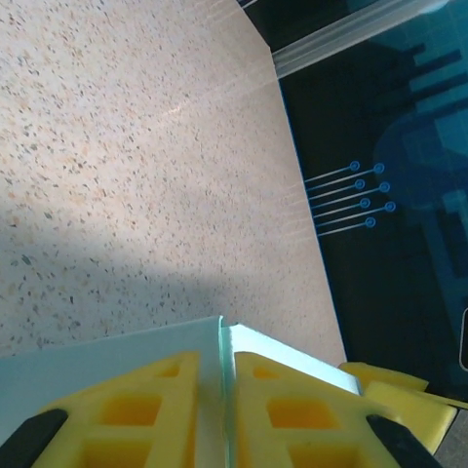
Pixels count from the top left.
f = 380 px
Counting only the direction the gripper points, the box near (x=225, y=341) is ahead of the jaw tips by 7 mm.
